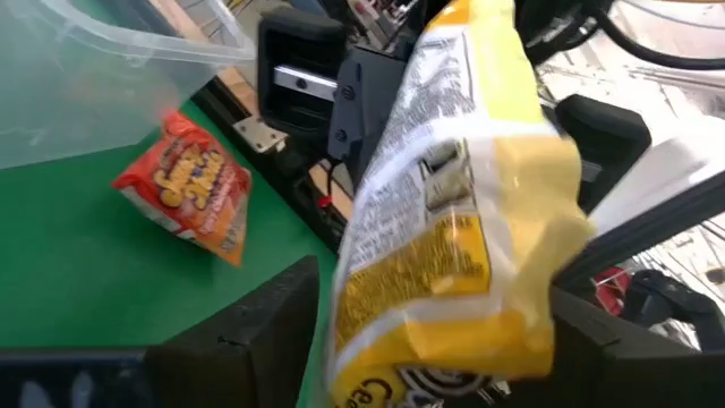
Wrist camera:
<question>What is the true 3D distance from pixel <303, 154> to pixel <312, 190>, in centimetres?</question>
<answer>6.1 centimetres</answer>
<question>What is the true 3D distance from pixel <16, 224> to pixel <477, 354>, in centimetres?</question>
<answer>29.9 centimetres</answer>
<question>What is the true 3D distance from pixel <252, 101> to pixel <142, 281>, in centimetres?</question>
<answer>35.2 centimetres</answer>
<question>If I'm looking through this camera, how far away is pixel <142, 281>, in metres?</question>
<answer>0.279 metres</answer>
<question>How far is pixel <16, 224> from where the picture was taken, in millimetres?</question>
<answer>234 millimetres</answer>
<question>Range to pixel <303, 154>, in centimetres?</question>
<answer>49.2 centimetres</answer>
